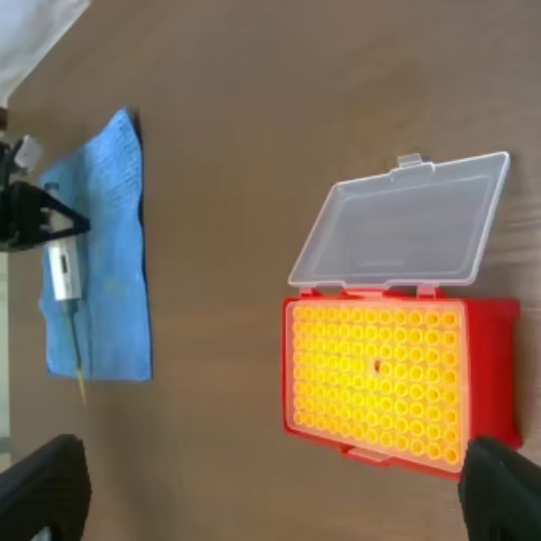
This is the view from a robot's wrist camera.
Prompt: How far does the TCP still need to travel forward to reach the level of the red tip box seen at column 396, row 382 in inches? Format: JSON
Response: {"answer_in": 5.7}

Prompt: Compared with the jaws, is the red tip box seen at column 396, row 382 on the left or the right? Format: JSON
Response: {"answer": "right"}

